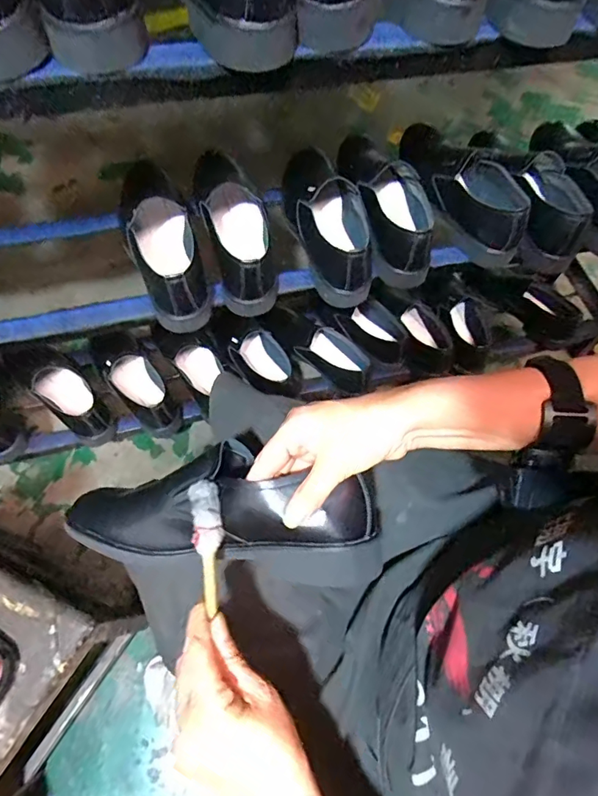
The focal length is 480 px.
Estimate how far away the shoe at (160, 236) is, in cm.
63.9
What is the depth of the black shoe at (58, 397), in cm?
86.0
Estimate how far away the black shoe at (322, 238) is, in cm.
66.4
